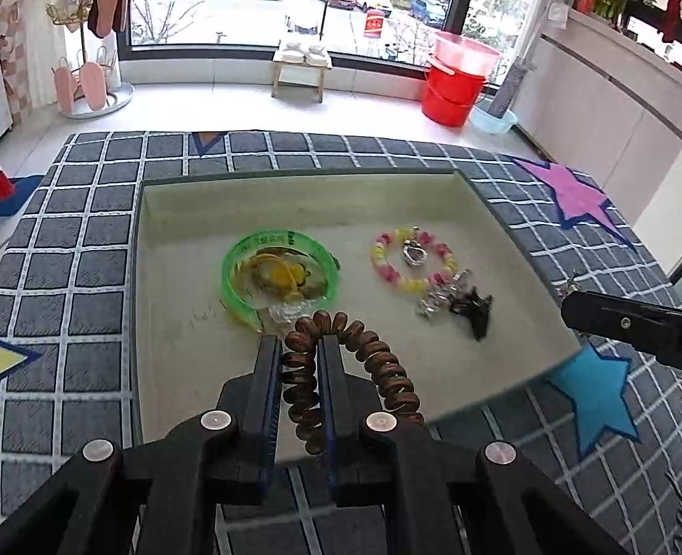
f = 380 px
Prompt: Please compare pixel [557, 85] and pixel [338, 295] and say which is nearer to the camera. Answer in a sentence.
Response: I'd say pixel [338, 295].

Prompt: In three-dimensional space, how far apart are pixel [354, 50] and pixel [80, 331]? Tell me briefly.
Response: Around 79.6 inches.

Prompt: Distance of pixel [520, 358] relative to pixel [288, 104]? Answer in a sentence.
Response: It comes to 65.6 inches.

Prompt: Is it the case that pixel [288, 104] is closer to the camera than pixel [80, 331]? Reply YES or NO.
Response: NO

Prompt: Let me know the depth of pixel [520, 358]. Tell me briefly.
Response: About 10.2 inches.

Prompt: What is the true 3D distance from pixel [557, 85] to pixel [467, 445]? Tell me briefly.
Response: Straight line: 81.6 inches.

Prompt: I want to know how far pixel [467, 445] is from the camera. Tell me briefly.
Response: Maybe 8.3 inches.

